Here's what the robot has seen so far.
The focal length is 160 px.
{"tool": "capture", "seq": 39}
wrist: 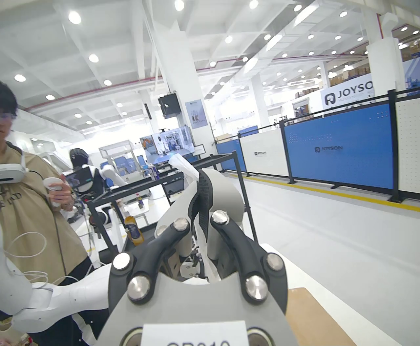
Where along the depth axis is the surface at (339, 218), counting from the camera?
5.4 feet

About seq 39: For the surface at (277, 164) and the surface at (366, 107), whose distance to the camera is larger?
the surface at (277, 164)

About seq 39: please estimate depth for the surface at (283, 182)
9.9 feet

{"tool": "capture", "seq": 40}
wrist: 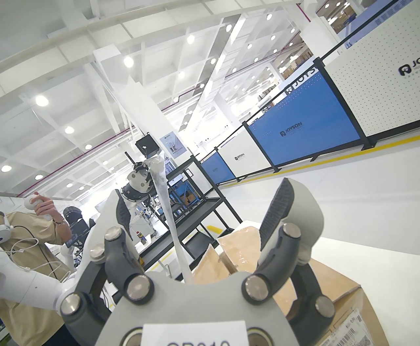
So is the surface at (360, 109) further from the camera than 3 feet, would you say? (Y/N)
Y

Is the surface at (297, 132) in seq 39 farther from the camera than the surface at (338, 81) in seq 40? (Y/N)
Y

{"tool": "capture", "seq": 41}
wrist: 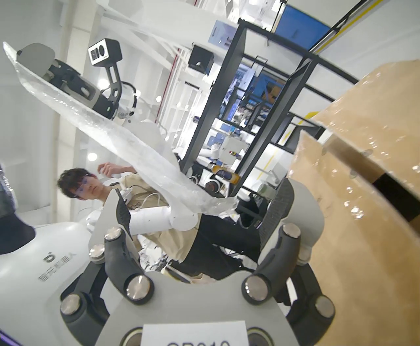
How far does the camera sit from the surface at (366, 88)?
0.6 feet

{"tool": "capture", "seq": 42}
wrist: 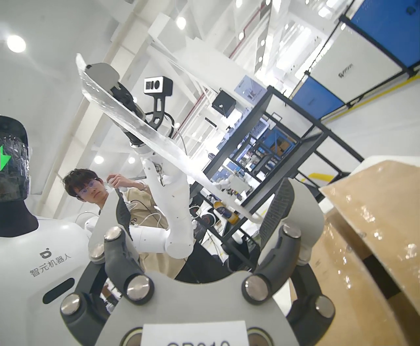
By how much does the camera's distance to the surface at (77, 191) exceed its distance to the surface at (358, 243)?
2.0 feet

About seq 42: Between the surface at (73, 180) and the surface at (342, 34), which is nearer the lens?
the surface at (73, 180)

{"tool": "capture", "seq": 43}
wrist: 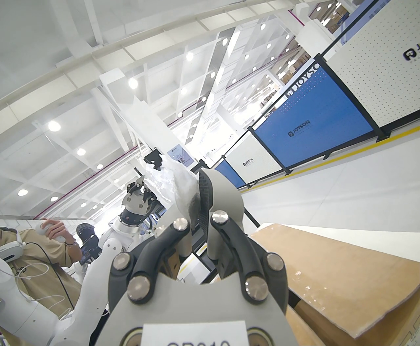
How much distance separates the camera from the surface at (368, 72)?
4.5 feet

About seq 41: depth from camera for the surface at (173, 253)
2.6 feet

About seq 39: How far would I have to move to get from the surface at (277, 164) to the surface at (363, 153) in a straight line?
4.2 feet

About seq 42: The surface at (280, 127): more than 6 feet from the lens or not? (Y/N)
N

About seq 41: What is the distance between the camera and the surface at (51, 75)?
0.8 feet

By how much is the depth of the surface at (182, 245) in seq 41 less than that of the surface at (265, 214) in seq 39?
4.5 feet

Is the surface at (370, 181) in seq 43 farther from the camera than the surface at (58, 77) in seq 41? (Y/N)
Y

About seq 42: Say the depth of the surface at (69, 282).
1.1 feet

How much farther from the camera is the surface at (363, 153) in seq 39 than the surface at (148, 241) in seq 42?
4.0 feet

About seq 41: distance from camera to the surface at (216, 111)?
3.3 feet

